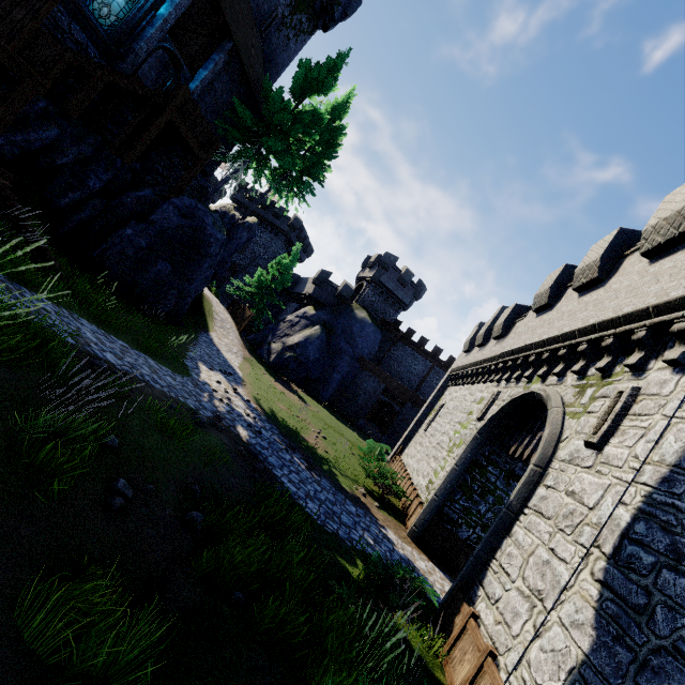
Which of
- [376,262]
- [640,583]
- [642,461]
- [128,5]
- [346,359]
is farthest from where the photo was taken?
[376,262]

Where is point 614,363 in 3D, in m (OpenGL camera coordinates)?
(6.48, -0.50, -8.15)

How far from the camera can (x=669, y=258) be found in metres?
7.93

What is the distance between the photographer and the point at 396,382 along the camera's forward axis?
111ft

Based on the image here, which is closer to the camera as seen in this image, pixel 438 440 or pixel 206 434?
pixel 206 434

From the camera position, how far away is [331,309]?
36375mm

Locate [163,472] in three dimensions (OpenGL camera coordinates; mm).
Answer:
(-2883, -2091, -5508)

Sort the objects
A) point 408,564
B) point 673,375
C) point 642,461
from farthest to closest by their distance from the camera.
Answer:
point 408,564
point 673,375
point 642,461

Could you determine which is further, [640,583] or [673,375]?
[673,375]

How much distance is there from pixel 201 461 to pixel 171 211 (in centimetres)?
1410

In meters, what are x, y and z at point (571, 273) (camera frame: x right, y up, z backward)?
(9.00, 2.72, -13.49)

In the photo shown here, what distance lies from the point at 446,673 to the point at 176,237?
18.7m

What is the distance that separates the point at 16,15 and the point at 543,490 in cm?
1686

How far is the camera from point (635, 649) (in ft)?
13.5

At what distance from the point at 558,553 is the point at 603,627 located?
148 centimetres

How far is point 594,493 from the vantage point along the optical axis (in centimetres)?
616

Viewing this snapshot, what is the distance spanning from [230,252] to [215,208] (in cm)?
309

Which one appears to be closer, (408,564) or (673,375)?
(673,375)

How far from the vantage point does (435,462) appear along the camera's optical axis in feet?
53.1

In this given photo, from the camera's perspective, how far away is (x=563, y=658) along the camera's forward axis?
15.8 ft

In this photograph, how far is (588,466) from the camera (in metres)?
6.77

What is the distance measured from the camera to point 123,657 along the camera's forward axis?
3275mm

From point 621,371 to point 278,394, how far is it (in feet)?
57.4
